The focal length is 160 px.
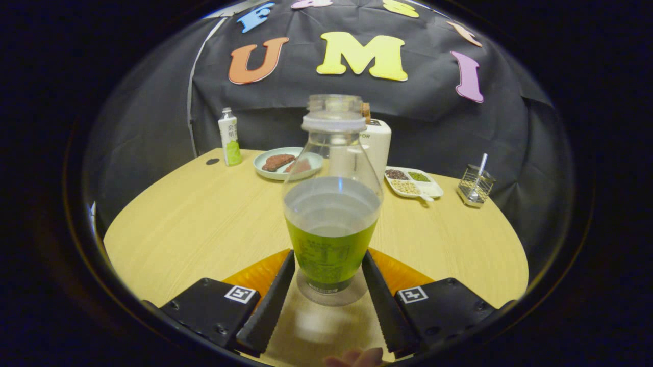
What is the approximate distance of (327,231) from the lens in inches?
3.30

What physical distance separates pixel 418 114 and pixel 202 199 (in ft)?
2.296

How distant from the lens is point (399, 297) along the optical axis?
0.061 meters

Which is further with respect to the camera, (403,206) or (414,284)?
(403,206)

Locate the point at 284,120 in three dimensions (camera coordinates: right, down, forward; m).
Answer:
(-0.174, -0.288, 0.555)

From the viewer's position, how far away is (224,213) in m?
0.255

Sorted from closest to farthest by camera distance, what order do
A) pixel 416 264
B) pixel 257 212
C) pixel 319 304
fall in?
pixel 319 304 < pixel 416 264 < pixel 257 212

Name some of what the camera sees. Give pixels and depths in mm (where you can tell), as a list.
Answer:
- clear bottle (331, 204)
- small white-and-green carton (230, 136): 394 mm
- utensil (473, 189)
- white container (378, 146): 267 mm
- wooden table (204, 229): 209 mm

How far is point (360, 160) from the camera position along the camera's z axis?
8.6 centimetres

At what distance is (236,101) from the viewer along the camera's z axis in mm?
530

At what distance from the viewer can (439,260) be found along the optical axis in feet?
0.620

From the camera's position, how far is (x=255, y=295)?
0.063 meters

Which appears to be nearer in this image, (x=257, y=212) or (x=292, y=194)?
(x=292, y=194)

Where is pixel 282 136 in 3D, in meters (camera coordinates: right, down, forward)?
(-0.188, -0.224, 0.590)

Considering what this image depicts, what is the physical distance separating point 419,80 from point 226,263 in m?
0.751

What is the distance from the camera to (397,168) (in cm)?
43.9

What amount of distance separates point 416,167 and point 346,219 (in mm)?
592

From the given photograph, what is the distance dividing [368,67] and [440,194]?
529 mm
